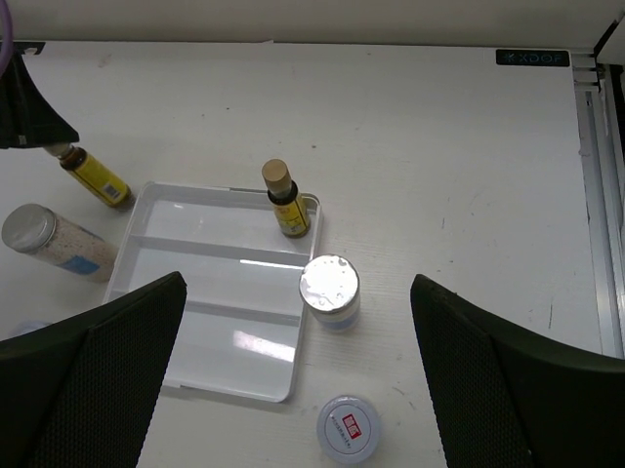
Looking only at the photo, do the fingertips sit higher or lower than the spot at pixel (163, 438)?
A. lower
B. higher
B

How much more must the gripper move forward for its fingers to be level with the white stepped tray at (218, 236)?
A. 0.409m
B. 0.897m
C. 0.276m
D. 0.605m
C

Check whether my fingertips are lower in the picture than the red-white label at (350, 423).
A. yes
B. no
B

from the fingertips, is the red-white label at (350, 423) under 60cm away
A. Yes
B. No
A

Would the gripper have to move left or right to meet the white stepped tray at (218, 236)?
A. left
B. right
A

